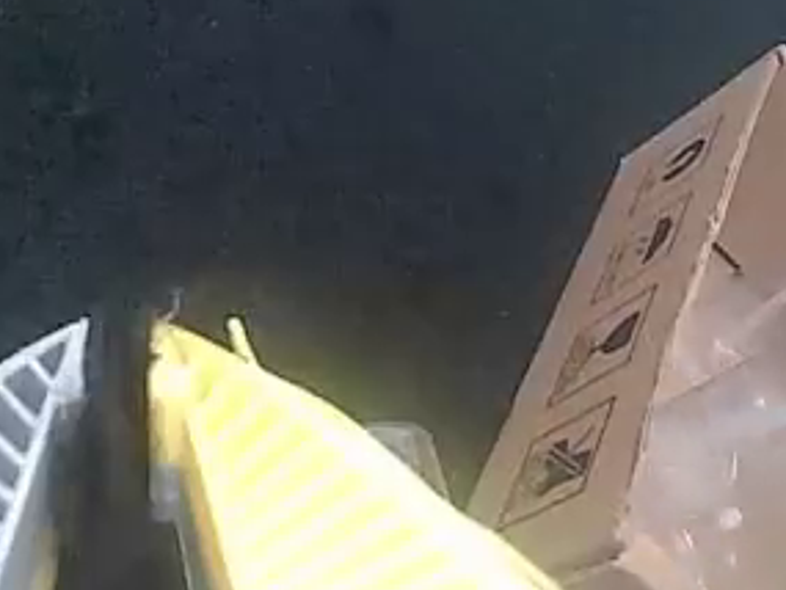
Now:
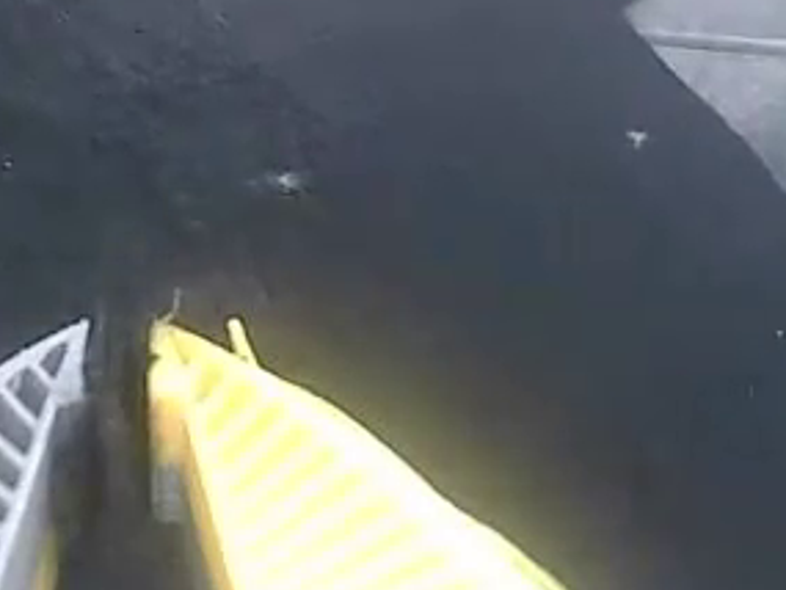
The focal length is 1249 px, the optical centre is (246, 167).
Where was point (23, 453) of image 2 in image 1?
on the gripper
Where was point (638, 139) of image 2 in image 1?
out of view
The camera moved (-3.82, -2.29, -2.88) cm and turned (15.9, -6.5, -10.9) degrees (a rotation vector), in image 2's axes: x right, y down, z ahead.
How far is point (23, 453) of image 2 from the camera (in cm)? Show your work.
Same point in image 1: it moves with the camera, so can't triangulate
Depth ≈ 11.8 cm
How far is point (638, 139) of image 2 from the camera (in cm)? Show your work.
Same point in image 1: out of view, so can't triangulate
Depth ≈ 42.3 cm
